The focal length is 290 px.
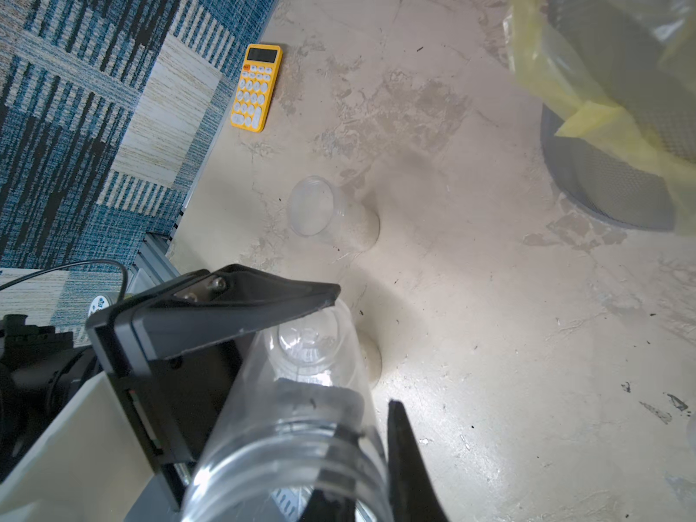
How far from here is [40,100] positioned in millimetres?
475

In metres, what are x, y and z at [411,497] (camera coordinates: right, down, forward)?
(0.014, 0.046, 0.061)

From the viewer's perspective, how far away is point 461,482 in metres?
0.337

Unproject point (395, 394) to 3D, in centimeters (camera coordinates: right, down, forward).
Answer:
(6.4, 16.4, 38.4)

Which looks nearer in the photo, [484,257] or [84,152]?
[484,257]

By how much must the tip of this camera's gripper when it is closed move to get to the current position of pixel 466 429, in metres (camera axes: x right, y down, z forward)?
(0.134, 0.135, 0.243)

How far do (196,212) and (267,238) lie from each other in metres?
0.200

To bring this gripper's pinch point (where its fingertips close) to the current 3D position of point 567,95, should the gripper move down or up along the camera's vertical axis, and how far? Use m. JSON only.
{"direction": "up", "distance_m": 0.133}

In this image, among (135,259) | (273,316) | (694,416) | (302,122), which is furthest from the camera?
(135,259)

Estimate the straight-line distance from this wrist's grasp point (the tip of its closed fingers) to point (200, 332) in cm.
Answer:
8.3

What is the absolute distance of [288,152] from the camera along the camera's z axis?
51.0cm

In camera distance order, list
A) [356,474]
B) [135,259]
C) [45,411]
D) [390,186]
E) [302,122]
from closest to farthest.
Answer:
1. [356,474]
2. [45,411]
3. [390,186]
4. [302,122]
5. [135,259]

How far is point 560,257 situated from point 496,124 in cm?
16.8

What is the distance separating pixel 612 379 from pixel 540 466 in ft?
0.375

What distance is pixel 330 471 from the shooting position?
0.227ft

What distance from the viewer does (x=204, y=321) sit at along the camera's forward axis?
13.2 cm

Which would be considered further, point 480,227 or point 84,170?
point 84,170

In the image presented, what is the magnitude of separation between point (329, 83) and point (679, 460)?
60.1cm

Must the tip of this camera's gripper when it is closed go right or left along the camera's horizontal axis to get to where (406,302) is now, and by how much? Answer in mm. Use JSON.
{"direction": "right", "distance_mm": 71}

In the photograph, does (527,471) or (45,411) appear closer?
(45,411)

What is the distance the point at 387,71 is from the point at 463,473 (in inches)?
20.06

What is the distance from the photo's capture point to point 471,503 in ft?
1.082

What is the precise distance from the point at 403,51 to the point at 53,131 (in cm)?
56.1

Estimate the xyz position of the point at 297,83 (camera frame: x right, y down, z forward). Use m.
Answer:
(-0.085, -0.286, 0.512)

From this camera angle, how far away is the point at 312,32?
19.89 inches

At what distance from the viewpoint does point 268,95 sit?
20.73 inches

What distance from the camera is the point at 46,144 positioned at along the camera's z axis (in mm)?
505
